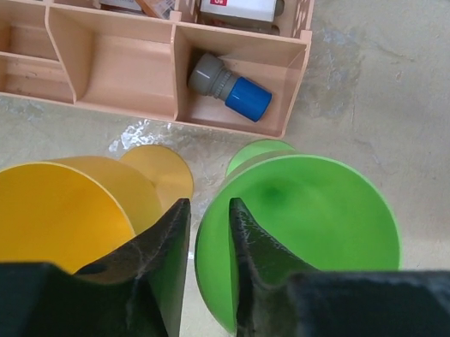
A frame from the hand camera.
Scanning the photo from its left edge to its right, does the centre come after or before the tan slotted organizer located at (33, 36)?
after
If you stood opposite the camera facing the lens, which side is the green bowl located at (312, 202) on, left or right?
left
